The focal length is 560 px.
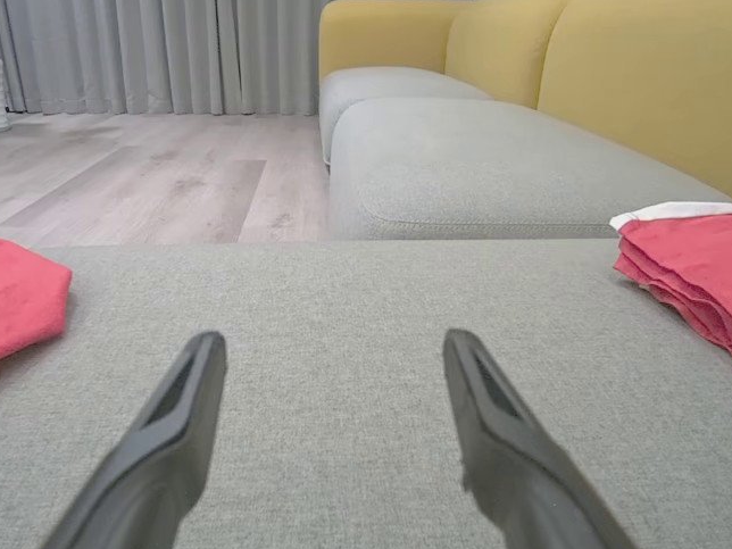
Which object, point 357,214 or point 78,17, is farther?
point 78,17

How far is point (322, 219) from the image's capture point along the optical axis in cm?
171.7

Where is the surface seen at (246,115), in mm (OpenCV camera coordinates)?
(-756, -999, 3502)

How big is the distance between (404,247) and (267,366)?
0.225 meters

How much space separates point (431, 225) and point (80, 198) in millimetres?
1561

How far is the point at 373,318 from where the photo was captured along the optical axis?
1.123 ft

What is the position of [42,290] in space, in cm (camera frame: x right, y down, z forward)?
(-20.2, 1.0, 33.3)

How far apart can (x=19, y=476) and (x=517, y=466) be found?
227mm

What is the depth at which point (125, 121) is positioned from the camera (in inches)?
127.17

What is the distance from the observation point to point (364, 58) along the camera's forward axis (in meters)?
2.824

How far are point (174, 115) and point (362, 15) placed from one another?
1437mm

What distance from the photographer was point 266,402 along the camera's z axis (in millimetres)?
267

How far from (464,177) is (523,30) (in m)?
1.238

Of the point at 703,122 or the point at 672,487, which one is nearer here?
the point at 672,487

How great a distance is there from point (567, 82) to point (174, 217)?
46.30 inches

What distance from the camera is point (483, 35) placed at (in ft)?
7.103

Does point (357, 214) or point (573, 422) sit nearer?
point (573, 422)

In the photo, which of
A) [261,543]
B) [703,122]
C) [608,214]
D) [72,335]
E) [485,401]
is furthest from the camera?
[703,122]

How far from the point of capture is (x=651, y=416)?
26.7cm

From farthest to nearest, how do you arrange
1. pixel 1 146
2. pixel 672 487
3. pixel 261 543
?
pixel 1 146
pixel 672 487
pixel 261 543

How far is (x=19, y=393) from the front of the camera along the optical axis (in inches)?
10.57

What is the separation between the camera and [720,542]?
20.9 cm

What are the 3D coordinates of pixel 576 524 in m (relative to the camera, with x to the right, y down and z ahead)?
(0.026, 0.031, 0.068)
